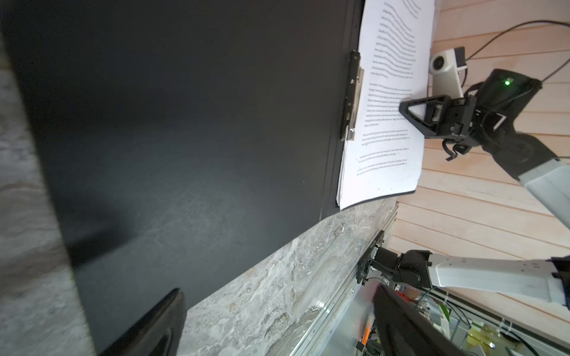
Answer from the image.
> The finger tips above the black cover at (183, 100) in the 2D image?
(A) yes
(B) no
(B) no
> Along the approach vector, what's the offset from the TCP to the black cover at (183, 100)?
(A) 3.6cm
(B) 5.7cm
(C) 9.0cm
(B) 5.7cm
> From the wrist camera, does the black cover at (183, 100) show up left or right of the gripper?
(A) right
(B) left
(B) left
